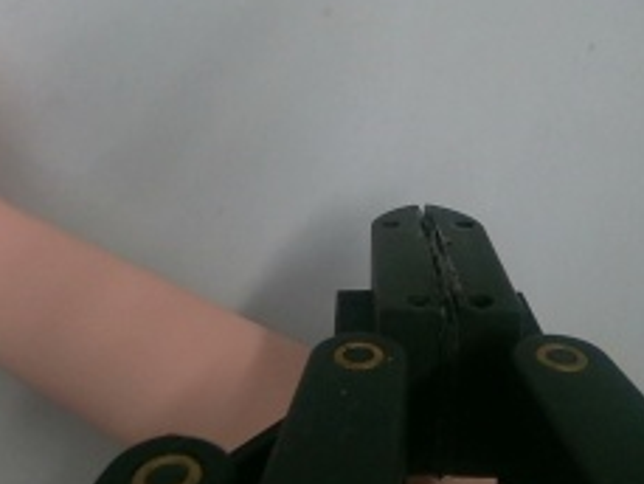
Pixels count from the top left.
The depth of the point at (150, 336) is 3.6 inches.
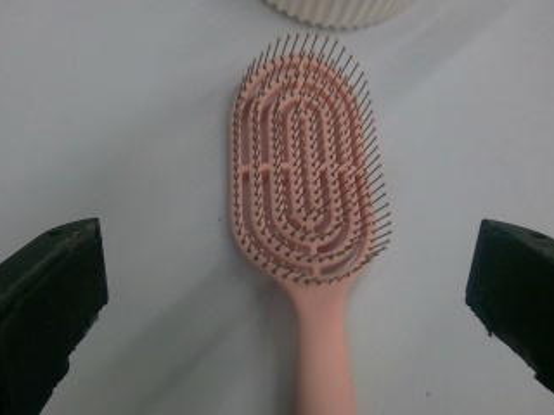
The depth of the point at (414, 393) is 7.1 inches.
